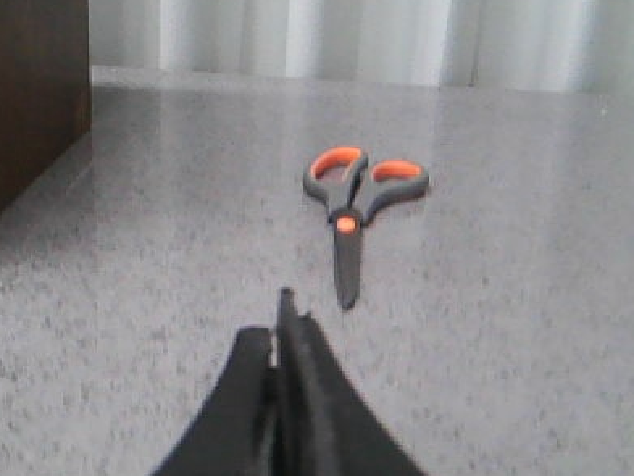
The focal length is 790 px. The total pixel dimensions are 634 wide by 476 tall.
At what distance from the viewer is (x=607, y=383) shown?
1.096 feet

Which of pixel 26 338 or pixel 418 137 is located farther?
pixel 418 137

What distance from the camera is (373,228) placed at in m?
0.457

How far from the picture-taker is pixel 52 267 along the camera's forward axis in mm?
384

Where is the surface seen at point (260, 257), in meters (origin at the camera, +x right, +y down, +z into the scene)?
(-0.029, 0.010, 0.412)

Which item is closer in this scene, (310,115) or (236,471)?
(236,471)

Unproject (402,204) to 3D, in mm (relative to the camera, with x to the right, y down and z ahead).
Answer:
(53, -21, 493)

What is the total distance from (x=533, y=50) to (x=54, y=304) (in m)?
0.584

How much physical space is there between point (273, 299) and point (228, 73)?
0.456m

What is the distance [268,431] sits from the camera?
8.7cm

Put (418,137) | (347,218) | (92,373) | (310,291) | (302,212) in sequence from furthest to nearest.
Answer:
(418,137) > (302,212) > (347,218) > (310,291) > (92,373)

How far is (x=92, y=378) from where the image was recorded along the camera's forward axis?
30.8 centimetres

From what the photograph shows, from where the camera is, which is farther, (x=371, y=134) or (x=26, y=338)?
(x=371, y=134)

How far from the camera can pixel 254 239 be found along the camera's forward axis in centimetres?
43.1

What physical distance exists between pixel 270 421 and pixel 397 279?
1.035 ft

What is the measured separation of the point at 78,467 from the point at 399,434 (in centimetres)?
11.1

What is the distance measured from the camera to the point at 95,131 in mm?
581

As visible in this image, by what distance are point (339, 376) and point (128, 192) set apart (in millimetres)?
397

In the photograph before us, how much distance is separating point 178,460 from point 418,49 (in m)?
0.732

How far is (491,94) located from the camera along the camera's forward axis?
0.779 meters

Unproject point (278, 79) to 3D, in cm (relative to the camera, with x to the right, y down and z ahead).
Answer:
(-3.8, -15.7, 77.8)

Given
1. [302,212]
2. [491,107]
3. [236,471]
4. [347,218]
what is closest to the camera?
[236,471]

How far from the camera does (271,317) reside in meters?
0.360
